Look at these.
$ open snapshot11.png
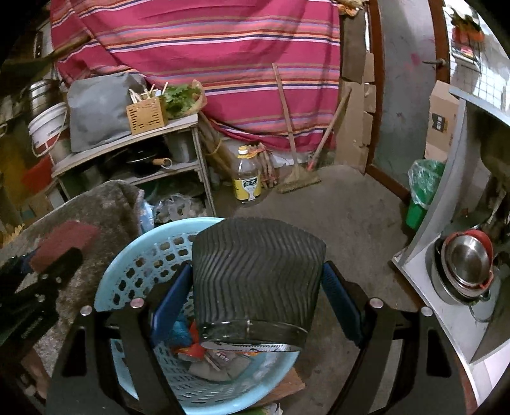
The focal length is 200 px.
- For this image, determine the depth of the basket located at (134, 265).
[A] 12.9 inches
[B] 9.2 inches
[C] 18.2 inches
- B
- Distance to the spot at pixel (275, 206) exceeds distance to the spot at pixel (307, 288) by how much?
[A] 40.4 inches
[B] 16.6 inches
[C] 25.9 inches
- A
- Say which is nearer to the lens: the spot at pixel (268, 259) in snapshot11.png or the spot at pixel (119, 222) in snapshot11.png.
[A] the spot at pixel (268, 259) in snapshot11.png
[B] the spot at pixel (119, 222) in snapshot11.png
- A
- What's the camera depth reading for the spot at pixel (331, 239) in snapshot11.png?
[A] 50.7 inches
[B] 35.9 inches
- B
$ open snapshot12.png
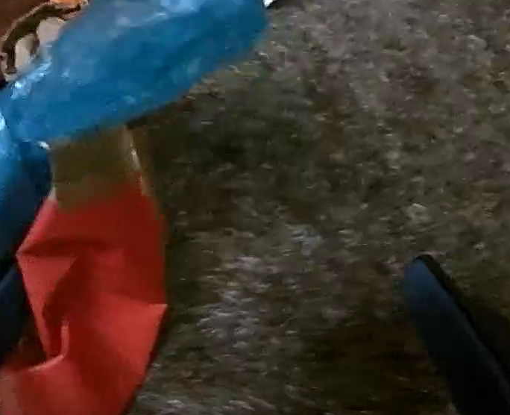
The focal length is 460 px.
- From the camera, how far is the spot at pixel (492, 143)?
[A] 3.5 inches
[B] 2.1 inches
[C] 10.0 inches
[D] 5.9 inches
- D
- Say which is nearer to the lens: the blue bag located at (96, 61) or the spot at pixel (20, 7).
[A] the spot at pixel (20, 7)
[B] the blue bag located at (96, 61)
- B
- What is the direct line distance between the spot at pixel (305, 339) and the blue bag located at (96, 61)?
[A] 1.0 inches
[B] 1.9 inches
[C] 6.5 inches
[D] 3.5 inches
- D
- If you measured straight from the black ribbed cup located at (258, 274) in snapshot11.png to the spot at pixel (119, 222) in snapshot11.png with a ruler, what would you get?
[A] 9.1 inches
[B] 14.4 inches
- B
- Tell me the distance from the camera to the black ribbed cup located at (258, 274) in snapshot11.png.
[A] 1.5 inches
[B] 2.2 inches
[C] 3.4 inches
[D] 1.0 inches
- C
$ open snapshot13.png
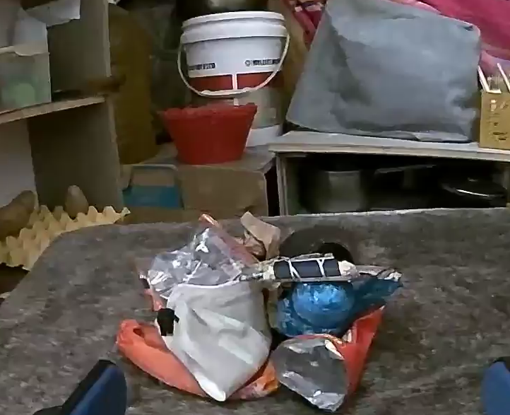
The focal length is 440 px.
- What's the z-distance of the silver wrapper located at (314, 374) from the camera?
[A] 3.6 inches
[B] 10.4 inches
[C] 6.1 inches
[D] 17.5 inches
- B
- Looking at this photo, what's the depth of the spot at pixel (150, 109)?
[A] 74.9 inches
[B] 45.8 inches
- B
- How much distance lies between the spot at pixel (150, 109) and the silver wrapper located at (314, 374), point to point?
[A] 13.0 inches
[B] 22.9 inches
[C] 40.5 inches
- C
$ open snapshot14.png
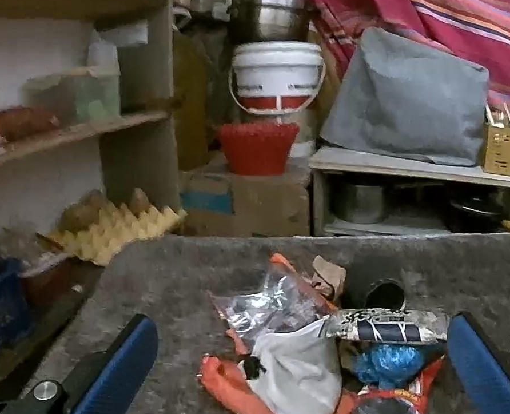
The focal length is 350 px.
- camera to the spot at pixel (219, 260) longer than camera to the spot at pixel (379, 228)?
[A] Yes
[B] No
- B
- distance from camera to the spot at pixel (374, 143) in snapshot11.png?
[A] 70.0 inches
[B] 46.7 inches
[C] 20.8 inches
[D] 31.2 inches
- B
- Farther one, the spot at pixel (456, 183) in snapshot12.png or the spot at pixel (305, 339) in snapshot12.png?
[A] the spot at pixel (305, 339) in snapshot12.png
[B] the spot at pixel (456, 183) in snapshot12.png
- B
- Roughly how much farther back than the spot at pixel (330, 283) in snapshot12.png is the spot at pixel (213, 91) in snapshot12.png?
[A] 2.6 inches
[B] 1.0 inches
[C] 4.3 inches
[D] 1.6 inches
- D
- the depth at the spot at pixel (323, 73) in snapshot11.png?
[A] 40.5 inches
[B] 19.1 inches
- A
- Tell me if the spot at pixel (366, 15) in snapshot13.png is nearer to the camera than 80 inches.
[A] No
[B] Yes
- B
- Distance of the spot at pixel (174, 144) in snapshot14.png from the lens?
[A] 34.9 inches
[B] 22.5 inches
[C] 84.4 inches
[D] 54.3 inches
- A
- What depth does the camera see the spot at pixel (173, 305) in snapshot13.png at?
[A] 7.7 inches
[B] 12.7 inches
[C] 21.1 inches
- B
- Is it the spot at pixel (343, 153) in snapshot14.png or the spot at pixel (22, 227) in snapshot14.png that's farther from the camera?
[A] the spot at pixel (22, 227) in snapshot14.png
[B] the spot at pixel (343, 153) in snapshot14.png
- B
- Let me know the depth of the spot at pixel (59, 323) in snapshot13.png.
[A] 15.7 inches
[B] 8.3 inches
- A
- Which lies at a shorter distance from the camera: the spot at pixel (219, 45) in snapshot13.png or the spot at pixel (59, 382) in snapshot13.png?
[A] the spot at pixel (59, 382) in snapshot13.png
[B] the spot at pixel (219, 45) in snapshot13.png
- A
